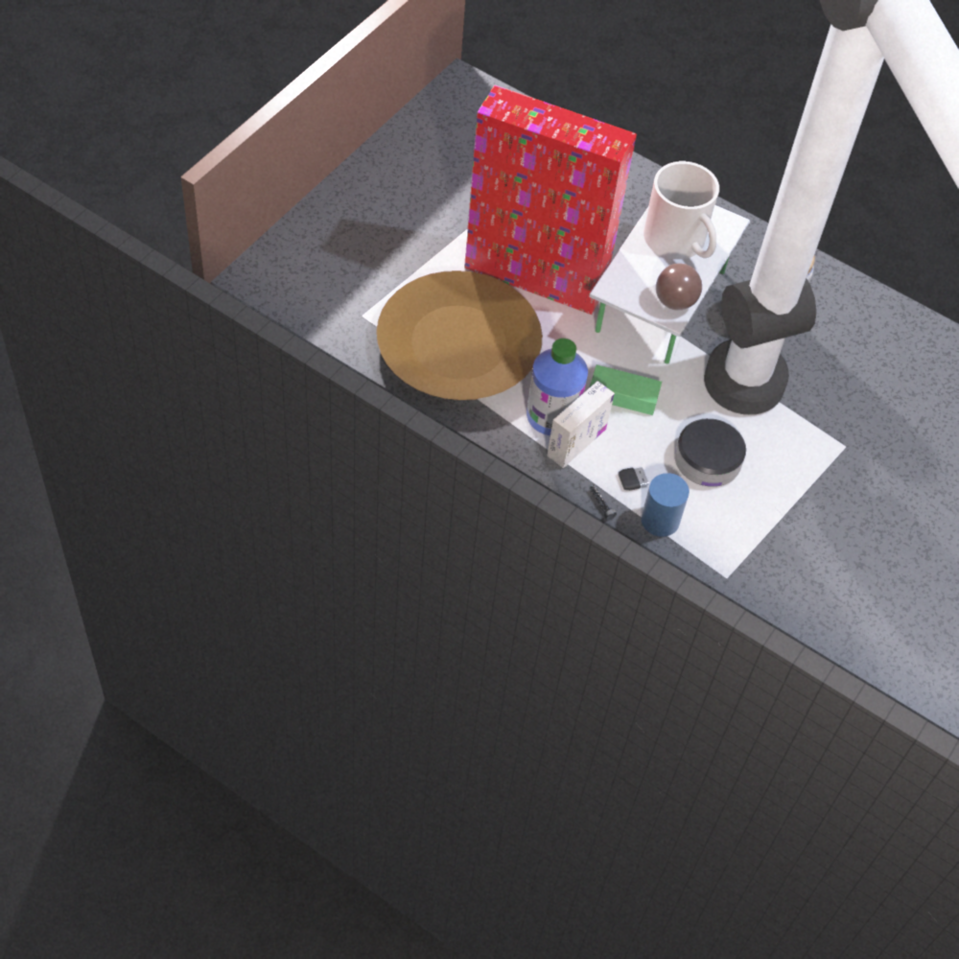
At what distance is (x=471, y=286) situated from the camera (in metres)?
2.133

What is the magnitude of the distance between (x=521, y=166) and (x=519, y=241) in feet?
0.426

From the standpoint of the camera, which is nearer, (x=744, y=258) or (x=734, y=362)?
(x=734, y=362)

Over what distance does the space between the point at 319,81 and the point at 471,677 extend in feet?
2.780

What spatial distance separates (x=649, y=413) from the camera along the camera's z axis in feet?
6.717

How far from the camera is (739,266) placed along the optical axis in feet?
7.233

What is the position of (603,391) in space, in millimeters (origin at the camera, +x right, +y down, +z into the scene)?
(152, -107, 1969)

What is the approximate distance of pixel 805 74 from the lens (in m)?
3.533

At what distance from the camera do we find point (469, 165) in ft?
7.476

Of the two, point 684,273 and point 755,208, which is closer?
point 684,273

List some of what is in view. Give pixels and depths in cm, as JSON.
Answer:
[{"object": "cylinder", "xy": [665, 504], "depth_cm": 189.4}, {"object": "box", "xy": [545, 197], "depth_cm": 200.2}]

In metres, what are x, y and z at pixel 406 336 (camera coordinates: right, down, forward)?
(-0.095, -0.186, 2.088)

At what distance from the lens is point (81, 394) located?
1.809 m

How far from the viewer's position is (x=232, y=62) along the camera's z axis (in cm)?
343.5

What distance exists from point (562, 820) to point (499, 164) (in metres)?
0.795

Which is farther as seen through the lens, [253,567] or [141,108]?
[141,108]

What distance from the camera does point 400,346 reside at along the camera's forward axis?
2.073 m

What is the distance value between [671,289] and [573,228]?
0.482ft
